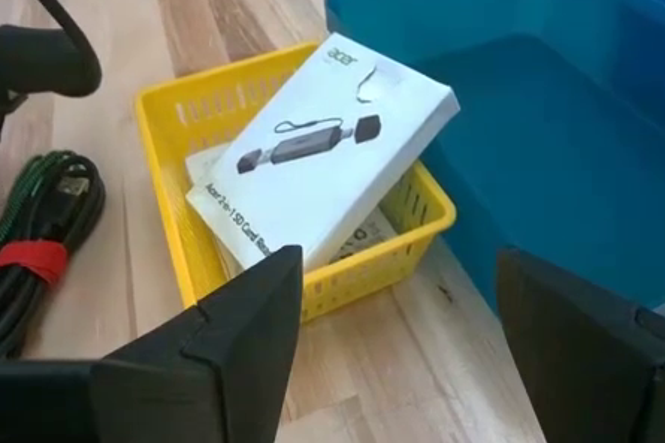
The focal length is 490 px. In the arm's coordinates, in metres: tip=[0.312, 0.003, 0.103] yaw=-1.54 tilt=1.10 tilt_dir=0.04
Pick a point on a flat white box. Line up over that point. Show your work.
Flat white box: at (322, 145)
Spot straight below the gripper: (384, 429)
Error right in the image: about -0.027 m
Error up in the image: about 0.106 m
Image right, in the arm's axes = (cos(yaw), sin(yaw)) = (cos(-1.54), sin(-1.54)) = (0.031, -1.000)
Image up, in the arm's axes = (-sin(yaw), cos(yaw)) = (1.000, 0.031)
Move = error right * image right + error up * image up = -0.027 * (0.031, -1.000) + 0.106 * (1.000, 0.031) = (0.105, 0.030) m
Target = tip + move = (0.312, 0.003) + (0.105, 0.030) = (0.417, 0.033) m
Length of the move = sqrt(0.105^2 + 0.030^2) = 0.109 m
Lined up already (within 0.02 m)? 0.109 >= 0.02, so no
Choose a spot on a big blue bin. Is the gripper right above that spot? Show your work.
Big blue bin: at (592, 102)
Spot straight below the gripper: (384, 429)
Error right in the image: about 0.153 m
Error up in the image: about 0.209 m
Image right, in the arm's axes = (cos(yaw), sin(yaw)) = (cos(-1.54), sin(-1.54)) = (0.031, -1.000)
Image up, in the arm's axes = (-sin(yaw), cos(yaw)) = (1.000, 0.031)
Move = error right * image right + error up * image up = 0.153 * (0.031, -1.000) + 0.209 * (1.000, 0.031) = (0.214, -0.147) m
Target = tip + move = (0.312, 0.003) + (0.214, -0.147) = (0.526, -0.144) m
Length of the move = sqrt(0.214^2 + (-0.147)^2) = 0.260 m
Lined up (within 0.02 m)? 0.260 >= 0.02, so no
